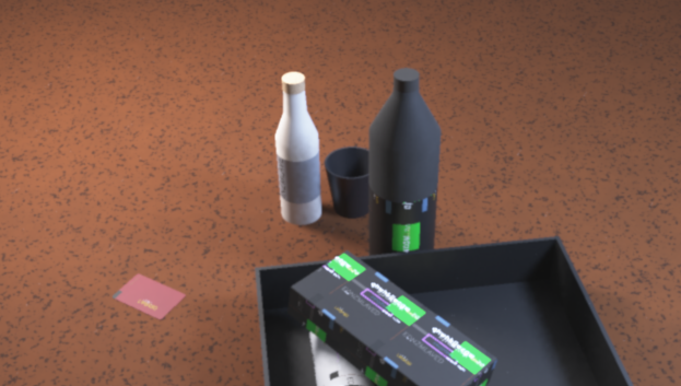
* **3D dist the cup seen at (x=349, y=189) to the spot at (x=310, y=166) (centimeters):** 7
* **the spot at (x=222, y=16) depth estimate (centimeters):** 185
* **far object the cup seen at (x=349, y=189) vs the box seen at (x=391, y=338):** cup
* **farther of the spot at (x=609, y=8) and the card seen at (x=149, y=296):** spot at (x=609, y=8)
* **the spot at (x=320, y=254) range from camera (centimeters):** 126
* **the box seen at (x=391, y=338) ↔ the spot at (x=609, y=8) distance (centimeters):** 114
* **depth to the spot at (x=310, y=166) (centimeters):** 126
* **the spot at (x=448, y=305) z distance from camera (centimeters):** 117
